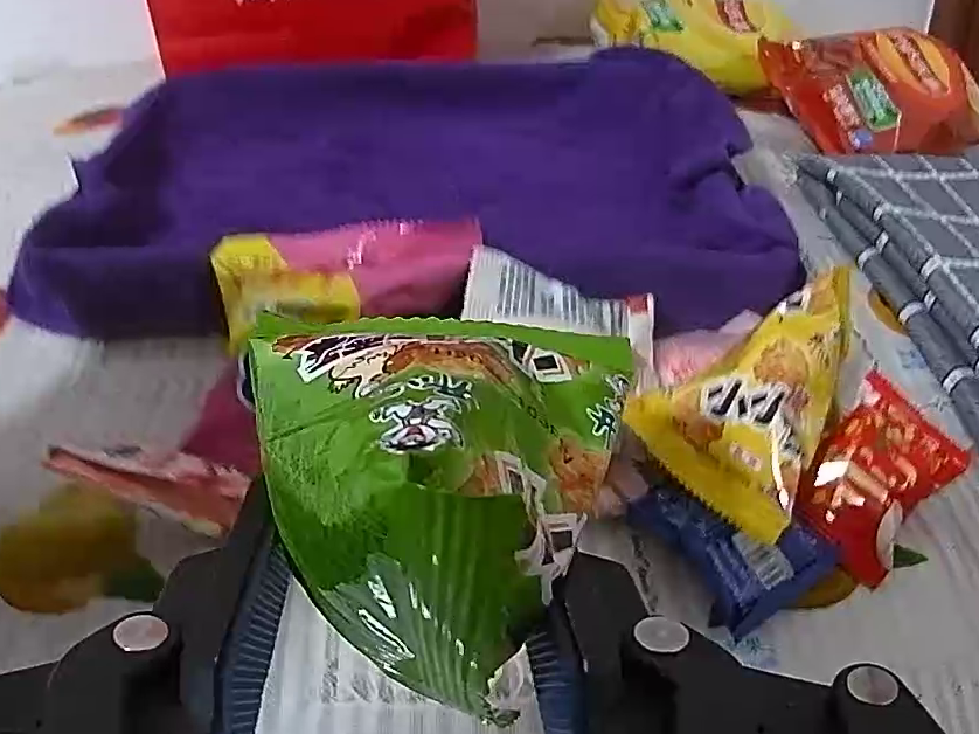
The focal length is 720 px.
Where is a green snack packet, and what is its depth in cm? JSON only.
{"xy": [435, 459], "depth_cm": 7.8}
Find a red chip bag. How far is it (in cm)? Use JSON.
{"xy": [876, 90], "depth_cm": 37.6}
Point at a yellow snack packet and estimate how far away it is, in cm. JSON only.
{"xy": [714, 33], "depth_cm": 45.7}
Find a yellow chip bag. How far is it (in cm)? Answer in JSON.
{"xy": [740, 434], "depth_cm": 18.7}
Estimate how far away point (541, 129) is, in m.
0.42
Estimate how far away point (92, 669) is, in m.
0.07
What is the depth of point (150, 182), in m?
0.38
